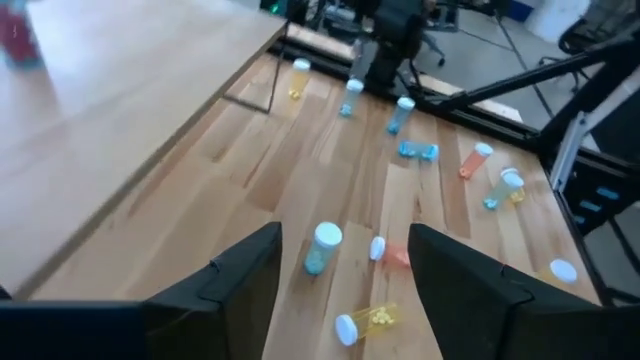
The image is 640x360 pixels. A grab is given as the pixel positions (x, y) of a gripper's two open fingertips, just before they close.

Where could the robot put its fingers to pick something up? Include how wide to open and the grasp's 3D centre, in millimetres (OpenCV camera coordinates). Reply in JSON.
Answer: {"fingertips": [[362, 252], [387, 250]], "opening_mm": 33, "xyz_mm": [62, 81, 381]}

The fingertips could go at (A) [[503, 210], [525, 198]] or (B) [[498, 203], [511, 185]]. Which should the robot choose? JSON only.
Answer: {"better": "B", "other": "slips"}

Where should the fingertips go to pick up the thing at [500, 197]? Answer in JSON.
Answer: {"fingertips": [[481, 176], [523, 207]]}

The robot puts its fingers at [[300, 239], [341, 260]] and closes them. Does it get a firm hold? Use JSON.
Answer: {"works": true}

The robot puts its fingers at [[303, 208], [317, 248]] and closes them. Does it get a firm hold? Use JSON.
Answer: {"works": false, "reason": "finger_hits_object"}

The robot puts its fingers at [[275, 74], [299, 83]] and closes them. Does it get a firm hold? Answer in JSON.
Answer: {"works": false, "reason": "finger_hits_object"}

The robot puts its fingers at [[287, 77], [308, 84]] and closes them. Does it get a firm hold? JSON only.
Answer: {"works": true}

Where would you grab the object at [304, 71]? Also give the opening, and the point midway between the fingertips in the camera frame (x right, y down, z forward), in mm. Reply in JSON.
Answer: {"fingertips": [[285, 76], [310, 83]], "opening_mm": 45, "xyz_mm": [-41, -177, 556]}

